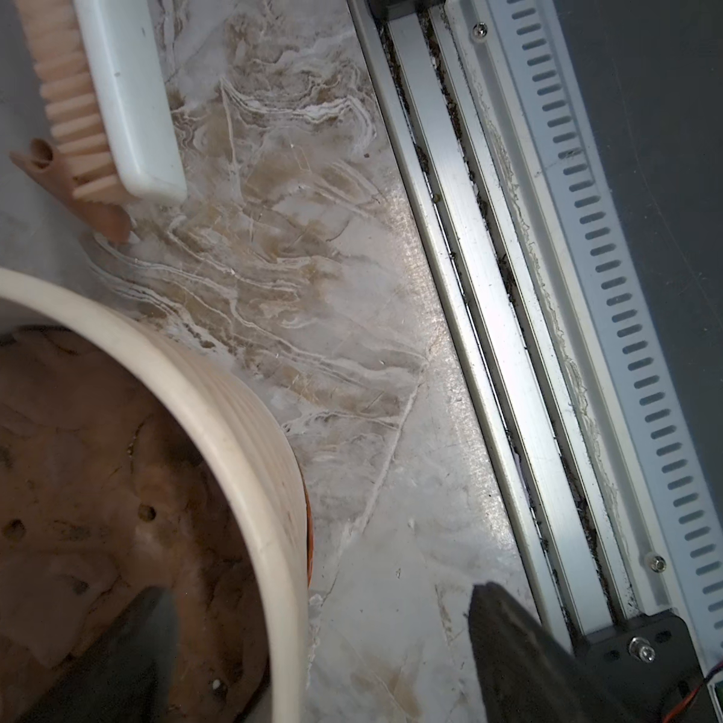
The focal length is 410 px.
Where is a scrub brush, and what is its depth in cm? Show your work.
Location: (89, 38)
Endpoints: (46, 112), (164, 87)
Apparent size = √((164 − 46)² + (112 − 87)²) = 121 px
True size ≈ 3.7 cm
Distance from the camera = focal length × true size / apparent size = 410 × 3.7 / 121 = 12.5 cm
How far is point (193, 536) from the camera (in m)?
0.157
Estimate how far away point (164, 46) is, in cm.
28.3
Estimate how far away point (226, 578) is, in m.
0.157
